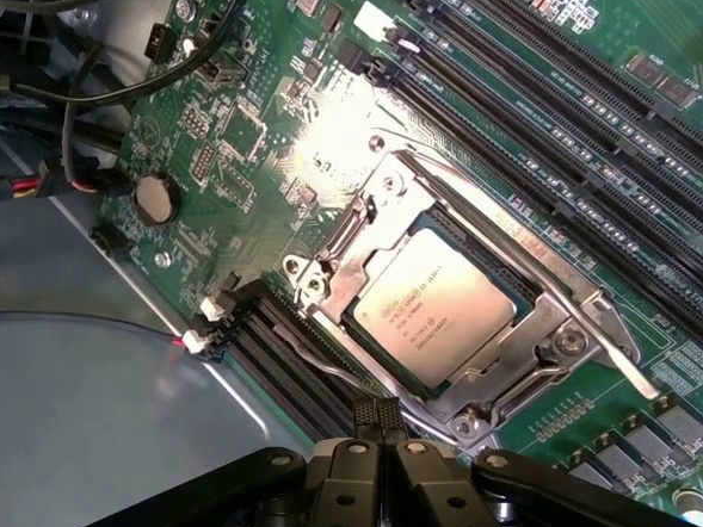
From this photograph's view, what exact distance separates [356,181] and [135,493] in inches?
4.99

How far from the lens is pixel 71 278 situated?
0.648ft

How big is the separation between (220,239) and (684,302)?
15.7 cm

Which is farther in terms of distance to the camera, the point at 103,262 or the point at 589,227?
the point at 103,262

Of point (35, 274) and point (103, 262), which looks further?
point (103, 262)

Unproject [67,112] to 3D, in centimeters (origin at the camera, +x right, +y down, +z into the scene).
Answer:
(-10.8, -5.8, 17.6)

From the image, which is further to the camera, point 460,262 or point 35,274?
point 35,274

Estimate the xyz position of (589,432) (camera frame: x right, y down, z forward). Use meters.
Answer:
(0.073, 0.052, 0.144)

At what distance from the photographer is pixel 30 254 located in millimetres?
194

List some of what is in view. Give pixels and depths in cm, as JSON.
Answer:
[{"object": "thin metal lever", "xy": [610, 342], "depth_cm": 13.2}, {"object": "green motherboard", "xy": [259, 122], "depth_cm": 16.8}, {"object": "cpu", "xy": [436, 314], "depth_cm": 14.7}]

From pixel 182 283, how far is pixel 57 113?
0.107m

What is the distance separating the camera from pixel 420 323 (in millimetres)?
151

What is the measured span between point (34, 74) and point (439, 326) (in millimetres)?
192

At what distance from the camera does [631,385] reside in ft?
0.441

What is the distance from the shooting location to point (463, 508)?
0.079 m

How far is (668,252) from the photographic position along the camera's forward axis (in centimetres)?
12.1

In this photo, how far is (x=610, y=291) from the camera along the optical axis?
0.428 feet

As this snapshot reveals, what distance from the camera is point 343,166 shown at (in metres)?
0.157
